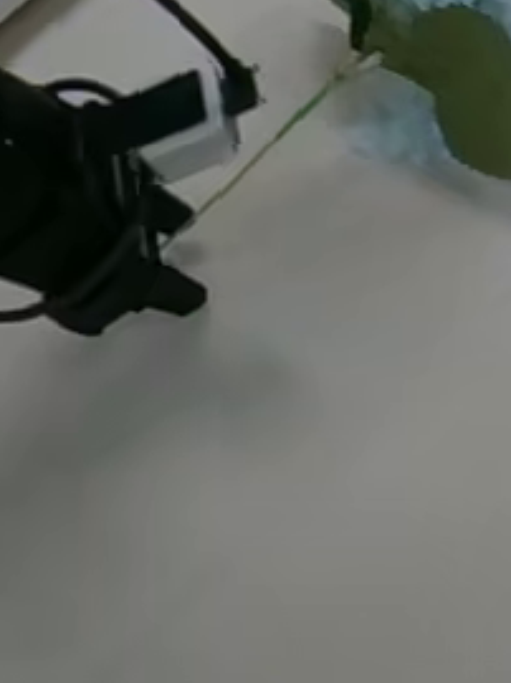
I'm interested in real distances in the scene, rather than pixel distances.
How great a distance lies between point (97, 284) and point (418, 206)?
185 mm

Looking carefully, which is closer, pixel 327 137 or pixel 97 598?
pixel 97 598

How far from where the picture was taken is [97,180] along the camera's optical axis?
465mm

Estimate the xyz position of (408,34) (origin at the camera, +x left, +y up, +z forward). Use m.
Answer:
(-0.076, 0.153, 0.533)

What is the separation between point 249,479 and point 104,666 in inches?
4.54

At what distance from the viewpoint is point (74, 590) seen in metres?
0.483

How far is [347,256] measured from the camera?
1.810ft

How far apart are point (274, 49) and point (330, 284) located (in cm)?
19.2

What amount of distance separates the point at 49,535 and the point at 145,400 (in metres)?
0.089

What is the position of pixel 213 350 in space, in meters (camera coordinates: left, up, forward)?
(0.023, -0.006, 0.541)

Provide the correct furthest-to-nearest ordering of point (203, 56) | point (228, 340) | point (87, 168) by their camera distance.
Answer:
point (203, 56), point (228, 340), point (87, 168)

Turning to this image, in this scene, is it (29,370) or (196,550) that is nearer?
(196,550)

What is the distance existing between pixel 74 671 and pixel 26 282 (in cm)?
18.9

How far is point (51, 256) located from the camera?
467 mm

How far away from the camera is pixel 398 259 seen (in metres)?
0.542

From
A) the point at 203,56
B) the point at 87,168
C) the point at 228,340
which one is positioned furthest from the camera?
the point at 203,56

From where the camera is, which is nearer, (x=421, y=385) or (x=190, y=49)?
(x=421, y=385)

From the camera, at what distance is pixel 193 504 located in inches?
19.37

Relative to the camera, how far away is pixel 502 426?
47.3cm

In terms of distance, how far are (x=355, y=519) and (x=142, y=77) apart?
35.5 cm

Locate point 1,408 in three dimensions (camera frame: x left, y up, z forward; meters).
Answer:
(0.145, -0.038, 0.559)

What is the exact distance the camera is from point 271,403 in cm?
51.3

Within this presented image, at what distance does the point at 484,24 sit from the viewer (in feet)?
1.640
